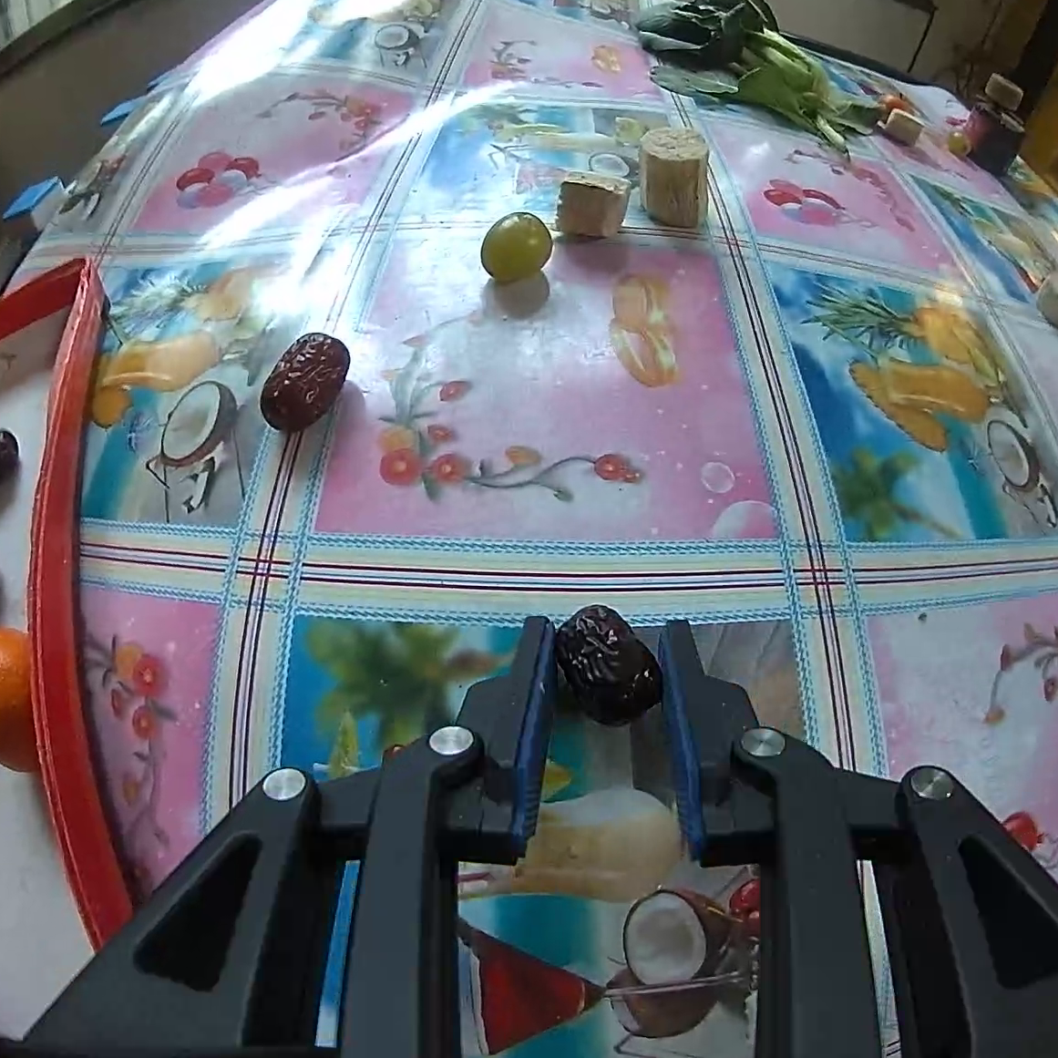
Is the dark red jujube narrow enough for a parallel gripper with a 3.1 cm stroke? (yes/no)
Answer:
yes
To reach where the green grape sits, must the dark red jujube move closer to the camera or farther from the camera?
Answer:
farther
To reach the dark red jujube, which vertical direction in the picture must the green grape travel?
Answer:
down
